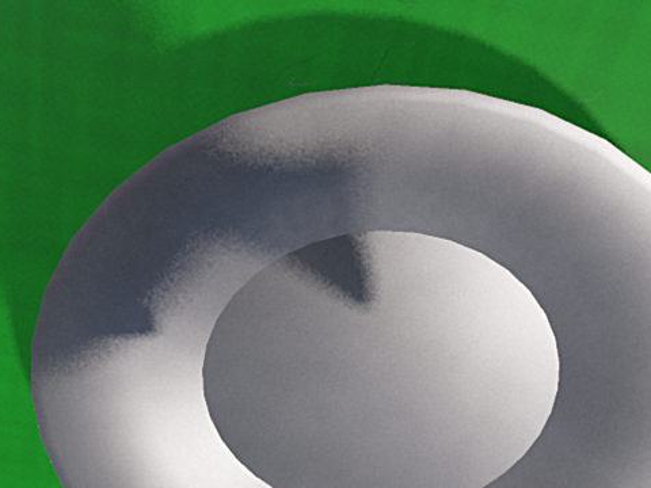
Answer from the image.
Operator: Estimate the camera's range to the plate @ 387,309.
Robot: About 15.3 cm.
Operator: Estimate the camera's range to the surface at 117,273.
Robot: About 13.7 cm.
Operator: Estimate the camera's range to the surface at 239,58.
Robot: About 13.1 cm.
